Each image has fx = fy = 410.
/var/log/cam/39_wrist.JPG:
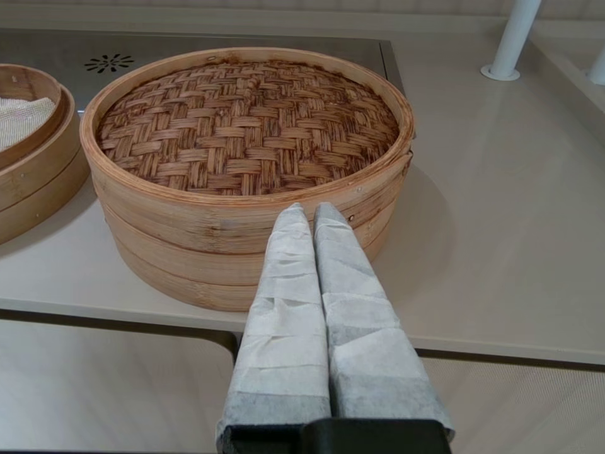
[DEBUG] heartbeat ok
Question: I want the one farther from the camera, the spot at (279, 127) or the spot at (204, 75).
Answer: the spot at (204, 75)

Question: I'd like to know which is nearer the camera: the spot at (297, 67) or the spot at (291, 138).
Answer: the spot at (291, 138)

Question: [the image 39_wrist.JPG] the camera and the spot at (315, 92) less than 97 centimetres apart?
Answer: yes

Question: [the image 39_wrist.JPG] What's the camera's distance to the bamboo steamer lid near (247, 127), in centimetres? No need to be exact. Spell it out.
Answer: thirty-four centimetres

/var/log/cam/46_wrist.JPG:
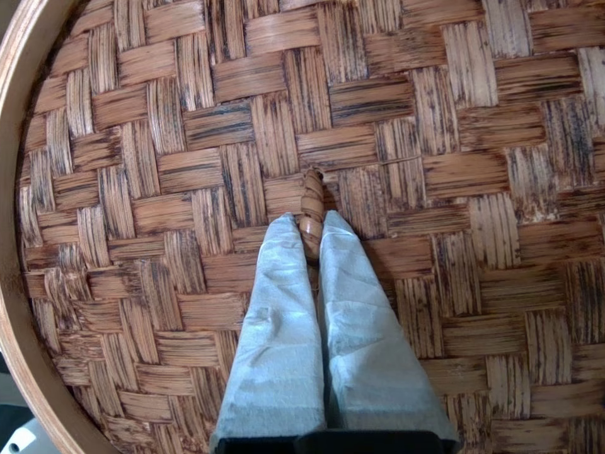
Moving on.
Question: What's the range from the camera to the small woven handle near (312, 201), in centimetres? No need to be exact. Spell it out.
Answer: thirteen centimetres

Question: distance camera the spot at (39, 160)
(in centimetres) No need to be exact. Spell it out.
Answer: sixteen centimetres

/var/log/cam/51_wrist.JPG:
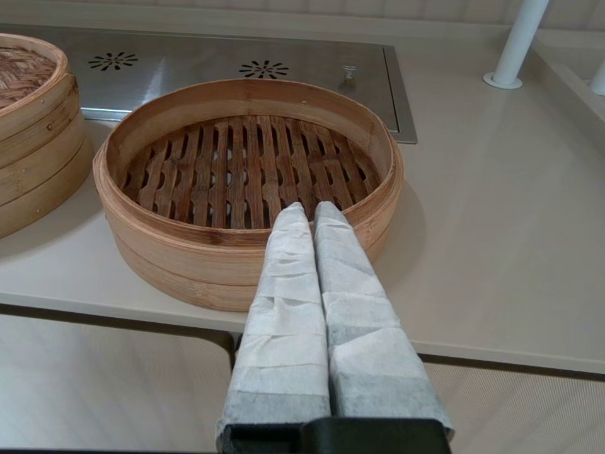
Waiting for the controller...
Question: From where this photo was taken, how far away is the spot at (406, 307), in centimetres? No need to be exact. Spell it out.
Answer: thirty-six centimetres

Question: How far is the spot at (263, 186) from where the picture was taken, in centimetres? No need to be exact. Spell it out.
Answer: forty-one centimetres

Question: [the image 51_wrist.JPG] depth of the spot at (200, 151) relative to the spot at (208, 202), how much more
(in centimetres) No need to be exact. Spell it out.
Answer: seven centimetres

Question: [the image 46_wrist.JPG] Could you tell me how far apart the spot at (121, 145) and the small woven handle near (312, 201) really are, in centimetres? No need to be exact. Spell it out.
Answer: eight centimetres

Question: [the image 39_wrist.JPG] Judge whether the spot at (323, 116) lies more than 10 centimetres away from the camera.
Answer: yes

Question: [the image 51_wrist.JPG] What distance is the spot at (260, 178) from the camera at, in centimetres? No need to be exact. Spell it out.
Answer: forty-three centimetres

